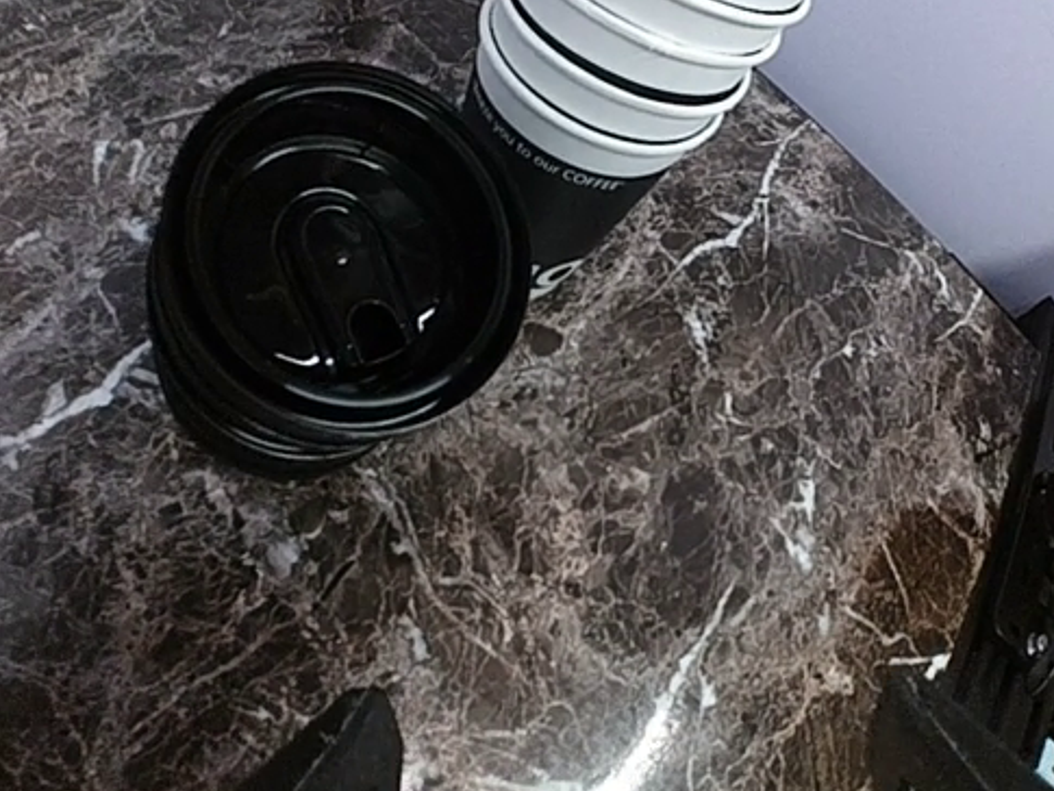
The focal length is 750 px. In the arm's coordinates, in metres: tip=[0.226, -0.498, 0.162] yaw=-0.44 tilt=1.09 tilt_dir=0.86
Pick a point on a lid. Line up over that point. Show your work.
Lid: pixel (346, 229)
Where the gripper would land: (425, 750)
Offset right in the image ≈ -0.053 m
Offset up in the image ≈ 0.112 m
Image right, in the arm's axes = (cos(yaw), sin(yaw)) = (cos(-0.44), sin(-0.44)) = (0.905, -0.426)
Image up, in the arm's axes = (-sin(yaw), cos(yaw)) = (0.426, 0.905)
Move = offset right * image right + offset up * image up = -0.053 * (0.905, -0.426) + 0.112 * (0.426, 0.905) = (0.000, 0.124) m
New position = tip + move = (0.226, -0.498) + (0.000, 0.124) = (0.226, -0.374) m
Distance to move = sqrt(0.000^2 + 0.124^2) = 0.124 m
Lined up before moving (within 0.02 m)? 0.124 >= 0.02, so no
